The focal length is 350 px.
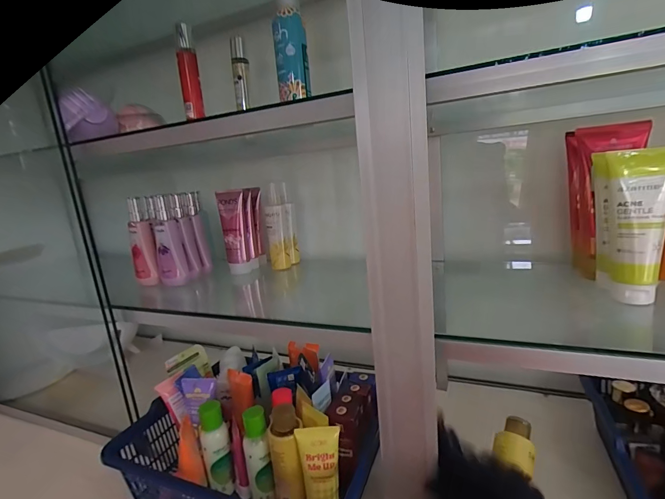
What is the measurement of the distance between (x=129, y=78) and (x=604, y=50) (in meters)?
0.637

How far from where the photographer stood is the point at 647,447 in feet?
1.307

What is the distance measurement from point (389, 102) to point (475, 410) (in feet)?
1.819

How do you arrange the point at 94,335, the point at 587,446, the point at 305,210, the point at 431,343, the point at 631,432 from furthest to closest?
the point at 94,335
the point at 305,210
the point at 587,446
the point at 631,432
the point at 431,343

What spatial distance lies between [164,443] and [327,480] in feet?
0.911

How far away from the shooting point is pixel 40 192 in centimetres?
59.3

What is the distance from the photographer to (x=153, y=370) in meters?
0.920

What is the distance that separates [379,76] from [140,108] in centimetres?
48.4

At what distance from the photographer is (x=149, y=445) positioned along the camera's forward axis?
19.97 inches

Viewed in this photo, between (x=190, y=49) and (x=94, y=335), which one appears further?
(x=94, y=335)

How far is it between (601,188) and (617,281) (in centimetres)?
10.4

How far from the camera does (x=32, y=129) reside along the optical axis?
54.3 cm

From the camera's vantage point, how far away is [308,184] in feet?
2.423

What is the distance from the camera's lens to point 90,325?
38.21 inches

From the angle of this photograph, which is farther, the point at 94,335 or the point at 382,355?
the point at 94,335

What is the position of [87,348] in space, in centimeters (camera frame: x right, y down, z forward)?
(-71.5, 29.0, 100.9)

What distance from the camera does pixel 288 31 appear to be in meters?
0.438

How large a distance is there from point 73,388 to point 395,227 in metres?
0.951

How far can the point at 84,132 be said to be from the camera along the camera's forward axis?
0.494 metres

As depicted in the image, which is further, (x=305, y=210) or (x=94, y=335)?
(x=94, y=335)

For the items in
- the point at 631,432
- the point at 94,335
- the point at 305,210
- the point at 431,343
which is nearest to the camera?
the point at 431,343

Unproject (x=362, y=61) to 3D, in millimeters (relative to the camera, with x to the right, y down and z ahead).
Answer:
(25, -155, 285)

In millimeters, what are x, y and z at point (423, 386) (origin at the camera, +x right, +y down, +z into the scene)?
(88, 132, 333)
